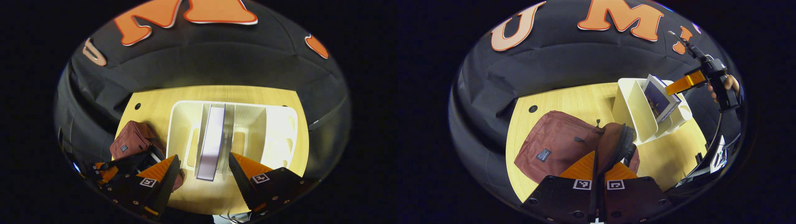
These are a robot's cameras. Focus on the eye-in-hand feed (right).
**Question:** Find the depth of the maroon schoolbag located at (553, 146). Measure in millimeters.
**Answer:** Approximately 303 mm.

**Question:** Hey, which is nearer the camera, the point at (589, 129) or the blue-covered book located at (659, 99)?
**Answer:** The blue-covered book located at (659, 99).

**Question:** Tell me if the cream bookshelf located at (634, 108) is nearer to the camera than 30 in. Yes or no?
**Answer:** Yes.

